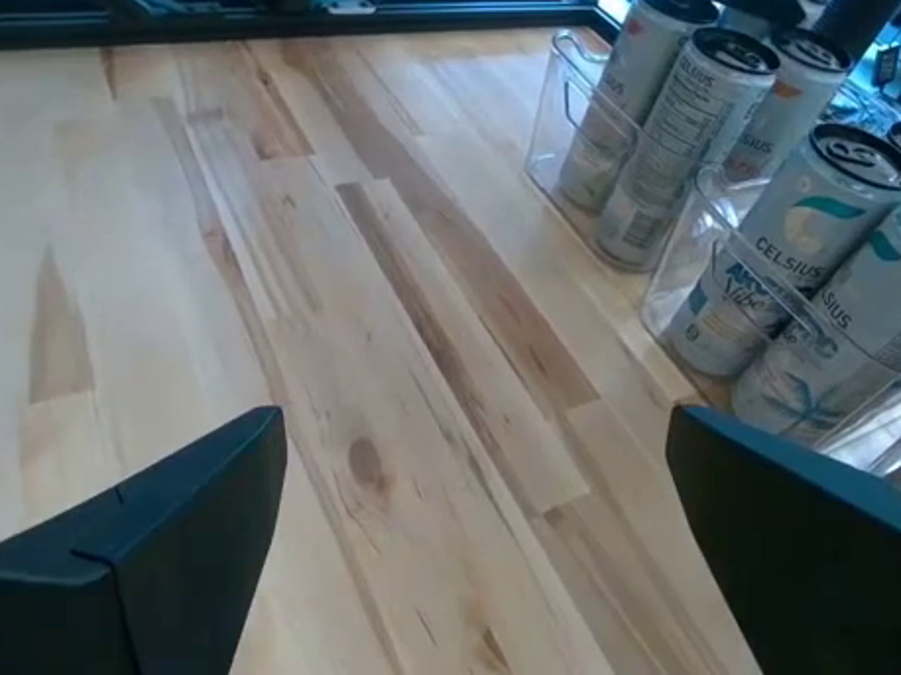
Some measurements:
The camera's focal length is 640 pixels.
Distance of the silver-white soda can at [813, 71] from the gripper fingertips, in mm? No need to be exact. -> About 402 millimetres
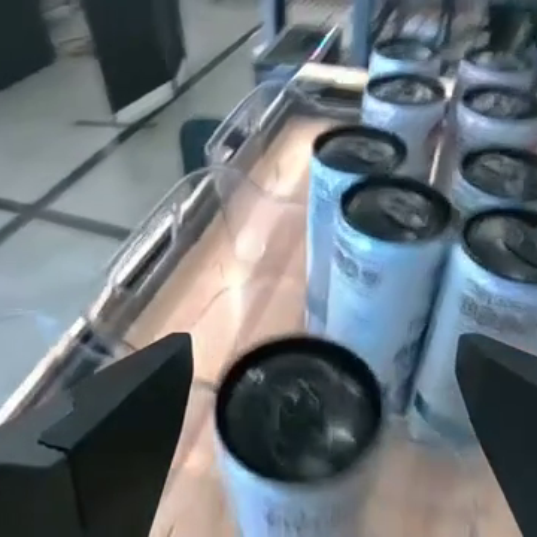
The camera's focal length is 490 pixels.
Distance of the silver-white soda can at [402, 105] from the gripper fingertips, in mm? No need to be exact. -> About 250 millimetres
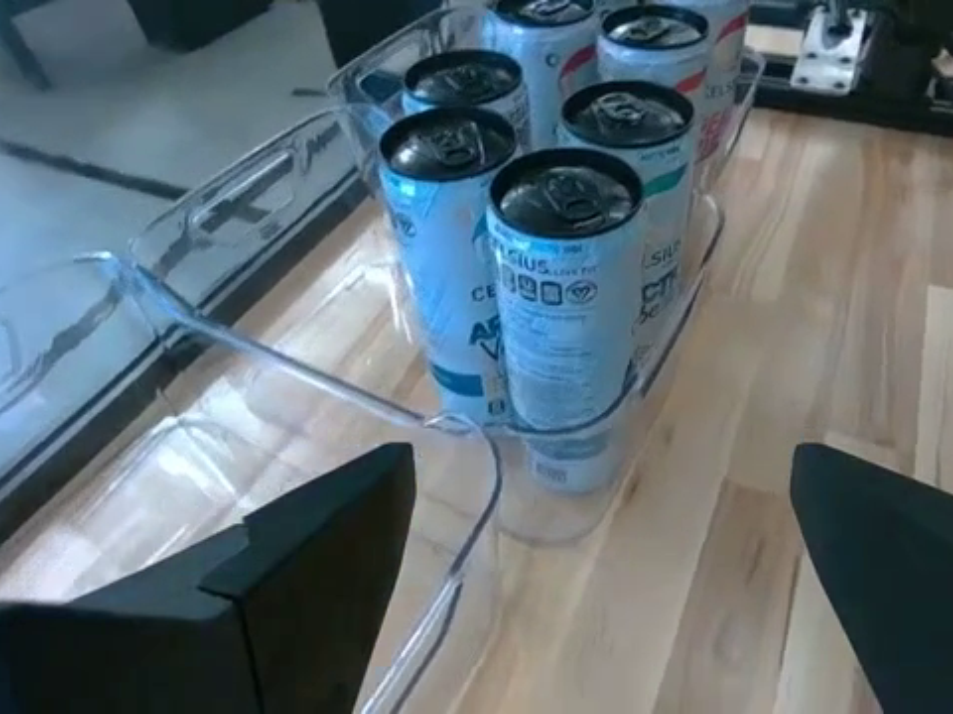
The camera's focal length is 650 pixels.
Distance of the silver-white soda can at [463, 78] from the gripper fingertips, in mm? No need to be exact. -> About 222 millimetres
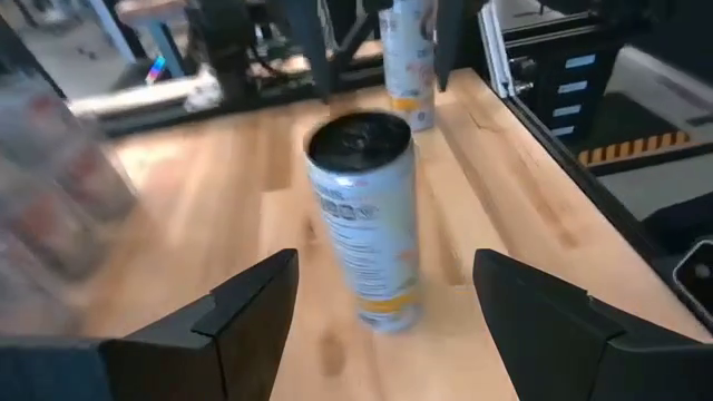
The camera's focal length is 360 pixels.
Distance of the can at [360, 148] from the gripper fingertips, in mm? No need to be exact. -> About 77 millimetres
